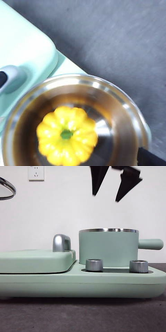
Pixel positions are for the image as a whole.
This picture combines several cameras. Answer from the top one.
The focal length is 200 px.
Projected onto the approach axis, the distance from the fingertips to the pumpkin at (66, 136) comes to 4.3 inches.
